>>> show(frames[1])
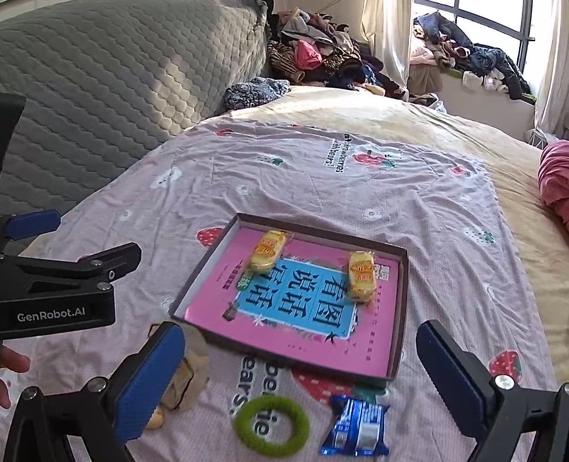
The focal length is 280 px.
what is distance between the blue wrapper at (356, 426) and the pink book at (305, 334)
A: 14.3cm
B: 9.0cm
A
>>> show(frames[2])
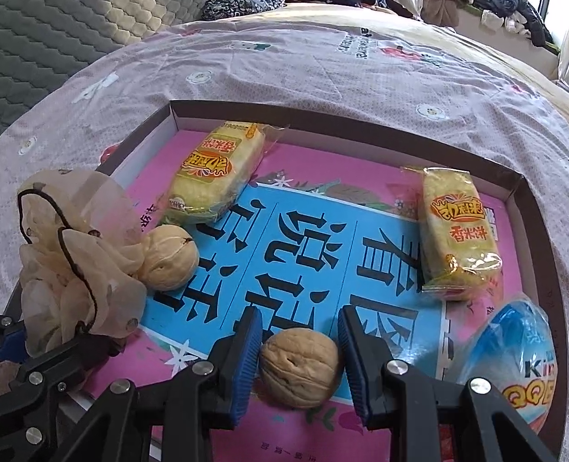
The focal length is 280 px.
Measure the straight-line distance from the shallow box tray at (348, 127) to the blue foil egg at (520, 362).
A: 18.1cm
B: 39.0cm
A
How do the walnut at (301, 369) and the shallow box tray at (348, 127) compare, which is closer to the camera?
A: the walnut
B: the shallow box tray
A
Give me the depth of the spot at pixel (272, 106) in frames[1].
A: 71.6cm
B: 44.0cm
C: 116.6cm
C
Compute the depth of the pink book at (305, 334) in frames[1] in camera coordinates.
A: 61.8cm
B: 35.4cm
B
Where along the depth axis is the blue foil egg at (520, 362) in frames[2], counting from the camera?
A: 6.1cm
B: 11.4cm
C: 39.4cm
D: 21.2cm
A
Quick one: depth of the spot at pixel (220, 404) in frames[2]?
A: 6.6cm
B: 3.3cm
A
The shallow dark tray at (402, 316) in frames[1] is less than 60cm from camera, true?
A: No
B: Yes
B
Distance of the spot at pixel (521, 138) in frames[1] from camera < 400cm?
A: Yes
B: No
A
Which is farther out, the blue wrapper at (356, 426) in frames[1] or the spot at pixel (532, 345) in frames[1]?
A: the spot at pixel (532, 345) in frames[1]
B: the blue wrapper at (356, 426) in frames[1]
A
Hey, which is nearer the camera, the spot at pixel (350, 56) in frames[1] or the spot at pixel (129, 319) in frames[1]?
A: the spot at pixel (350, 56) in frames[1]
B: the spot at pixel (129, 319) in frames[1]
B
